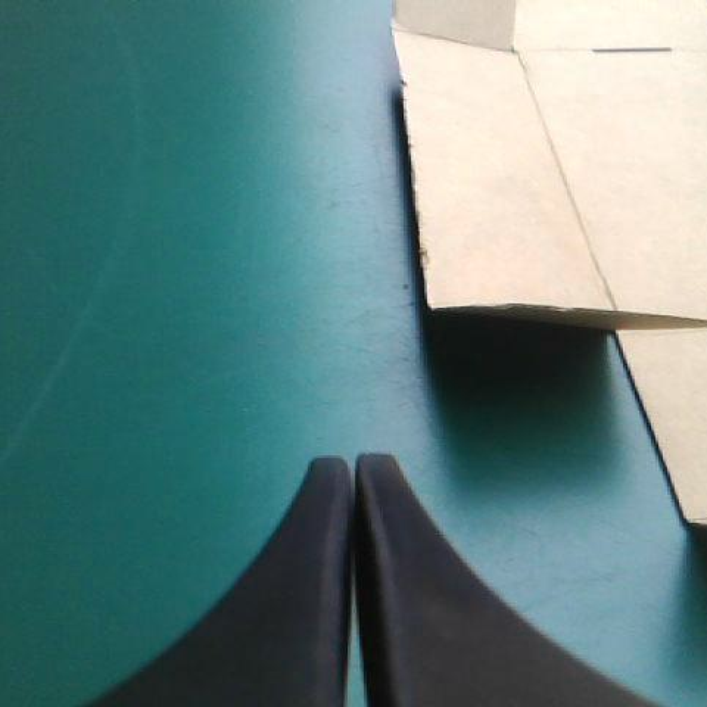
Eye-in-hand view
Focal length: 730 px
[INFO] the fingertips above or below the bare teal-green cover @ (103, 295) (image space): below
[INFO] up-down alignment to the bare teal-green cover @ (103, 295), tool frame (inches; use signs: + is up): -1.9
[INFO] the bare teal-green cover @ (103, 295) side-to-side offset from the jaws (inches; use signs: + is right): -4.8
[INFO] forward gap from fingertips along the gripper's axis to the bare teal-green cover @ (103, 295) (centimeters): 24.9
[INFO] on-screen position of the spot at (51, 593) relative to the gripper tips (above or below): below
